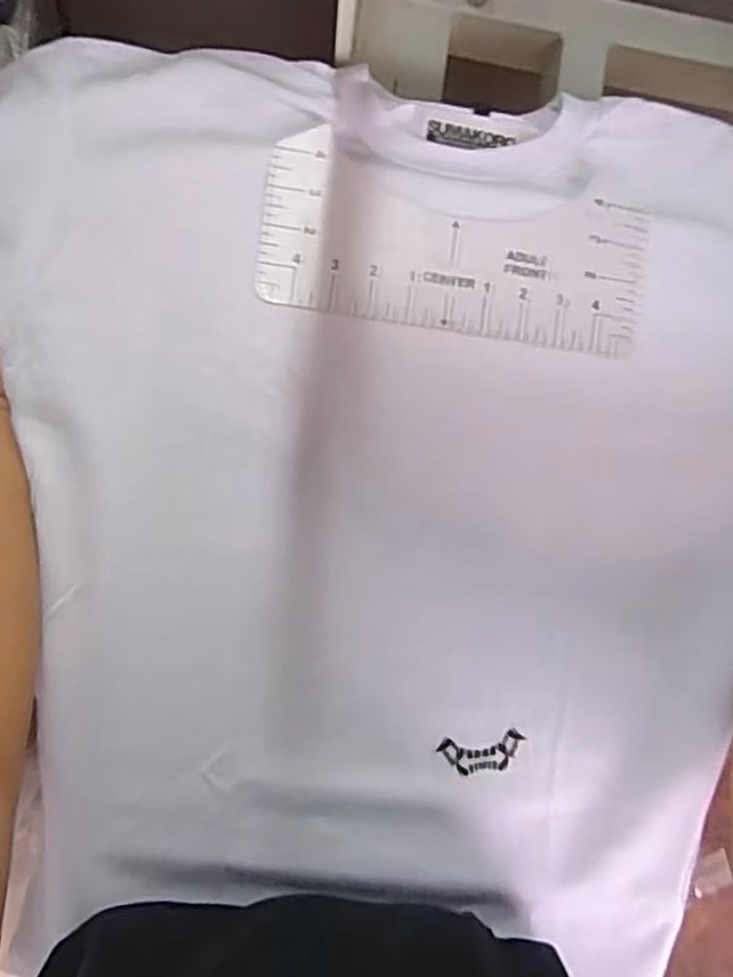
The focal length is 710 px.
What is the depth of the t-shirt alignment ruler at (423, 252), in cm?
47.0
